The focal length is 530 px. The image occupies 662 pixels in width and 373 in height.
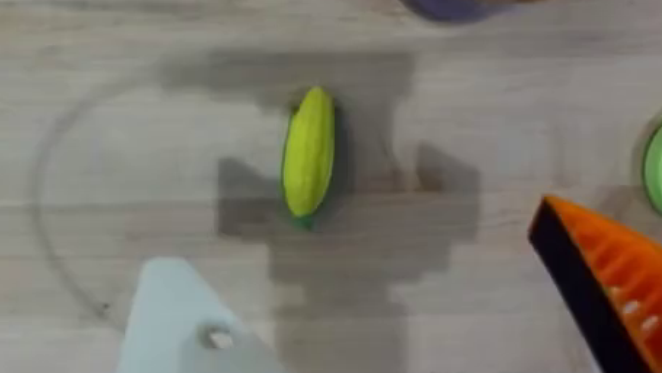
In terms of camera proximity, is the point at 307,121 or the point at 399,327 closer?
the point at 307,121

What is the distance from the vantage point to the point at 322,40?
0.391 metres

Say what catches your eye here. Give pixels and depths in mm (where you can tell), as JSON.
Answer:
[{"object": "vegetable", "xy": [310, 152], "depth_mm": 357}, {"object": "bare white holder", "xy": [186, 367]}, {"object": "orange wedge", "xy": [616, 302]}]

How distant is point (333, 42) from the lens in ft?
1.285

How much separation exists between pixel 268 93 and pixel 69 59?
14.5 centimetres

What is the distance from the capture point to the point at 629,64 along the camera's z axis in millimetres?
412

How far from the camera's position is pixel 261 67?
1.268 ft

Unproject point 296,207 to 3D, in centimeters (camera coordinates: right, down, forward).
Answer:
(-2.4, 1.4, 35.9)

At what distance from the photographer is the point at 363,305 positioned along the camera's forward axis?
39.2 cm

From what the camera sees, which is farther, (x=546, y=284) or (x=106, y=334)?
(x=546, y=284)

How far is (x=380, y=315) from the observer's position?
1.289 feet

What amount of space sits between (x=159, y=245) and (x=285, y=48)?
17.0cm

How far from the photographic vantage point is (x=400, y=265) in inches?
15.54

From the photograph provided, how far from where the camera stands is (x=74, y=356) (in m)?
0.369

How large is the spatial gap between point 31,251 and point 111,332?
0.274 ft

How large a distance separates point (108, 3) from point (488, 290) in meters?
0.346

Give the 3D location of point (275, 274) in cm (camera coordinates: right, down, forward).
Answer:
(-4.1, 6.5, 38.6)
